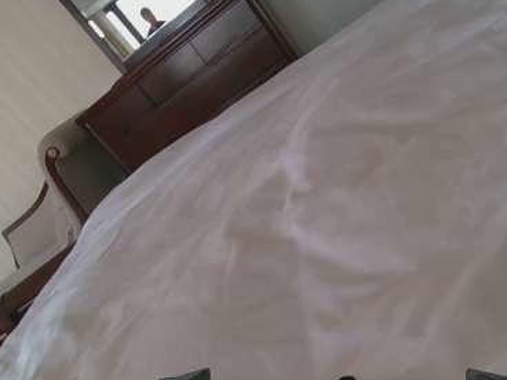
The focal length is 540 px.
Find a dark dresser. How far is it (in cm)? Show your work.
Location: (229, 48)
Endpoints: (100, 140), (270, 18)
Span in pixels = √((270 - 100)² + (140 - 18)²) = 209 px
True span ≈ 112.5 cm
Distance from the camera = focal length · true span / span in pixels = 540 · 112.5 / 209 = 290.7 cm
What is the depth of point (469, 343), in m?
0.273
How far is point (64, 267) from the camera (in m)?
1.142
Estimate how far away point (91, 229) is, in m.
1.256
